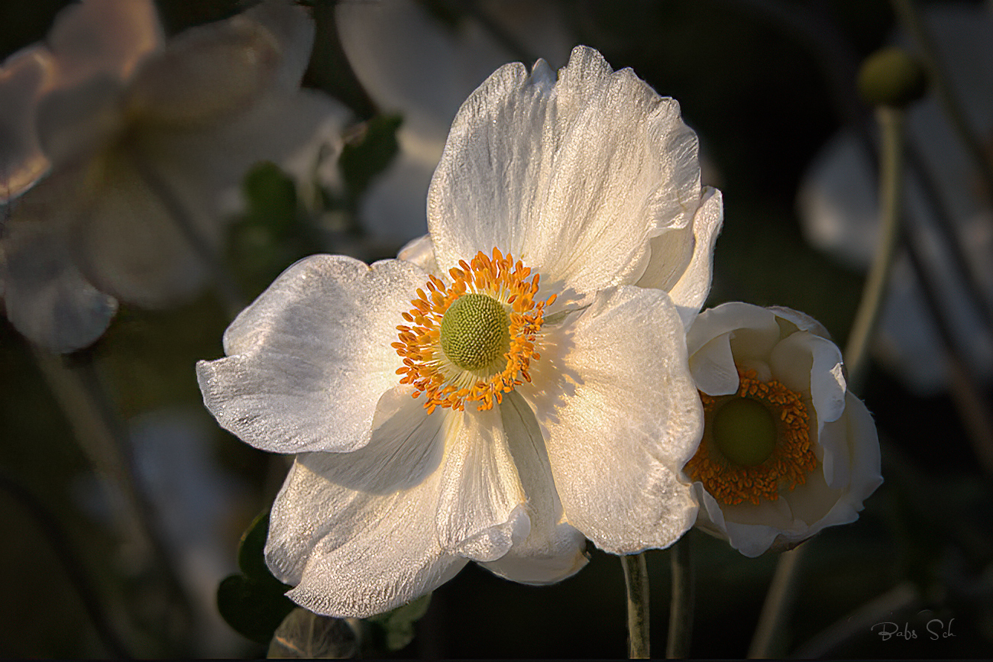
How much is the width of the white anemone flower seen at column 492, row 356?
8.1 cm
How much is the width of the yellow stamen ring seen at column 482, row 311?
2.3 cm
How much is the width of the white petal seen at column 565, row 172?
3.5 cm
